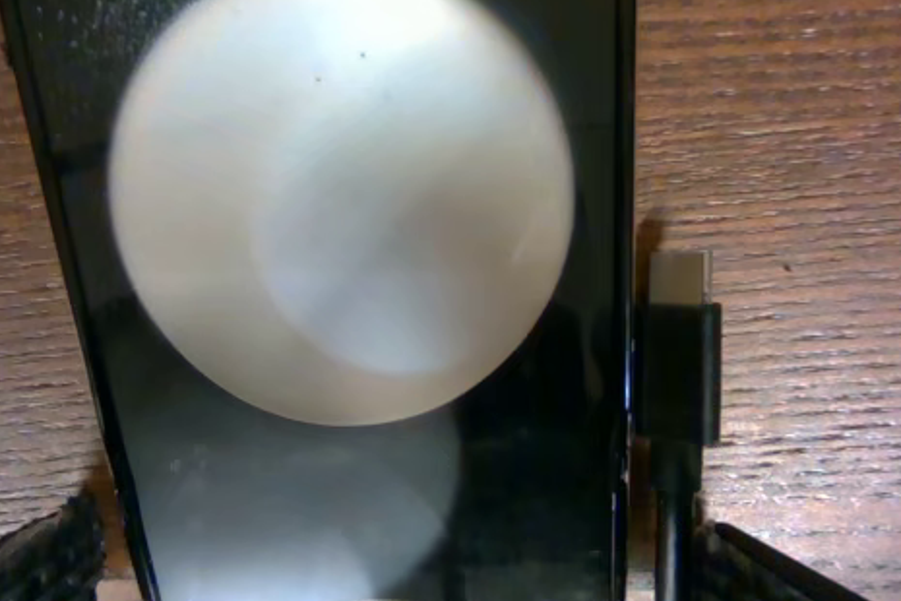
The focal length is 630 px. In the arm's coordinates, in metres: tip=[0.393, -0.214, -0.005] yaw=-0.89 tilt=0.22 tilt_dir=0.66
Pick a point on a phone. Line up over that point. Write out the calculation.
Phone: pixel (444, 514)
Where the gripper would land: (396, 551)
Gap right in the image: about 0.007 m
Gap up in the image: about 0.009 m
Image right, in the arm's axes = (cos(yaw), sin(yaw)) = (cos(-0.89), sin(-0.89)) = (0.629, -0.777)
Image up, in the arm's axes = (-sin(yaw), cos(yaw)) = (0.777, 0.629)
Move = gap right * image right + gap up * image up = 0.007 * (0.629, -0.777) + 0.009 * (0.777, 0.629) = (0.011, 0.000) m
New position = tip + move = (0.393, -0.214) + (0.011, 0.000) = (0.404, -0.214) m
Distance to move = sqrt(0.011^2 + 0.000^2) = 0.011 m
Lined up before moving (within 0.02 m)? 0.011 < 0.02, so yes
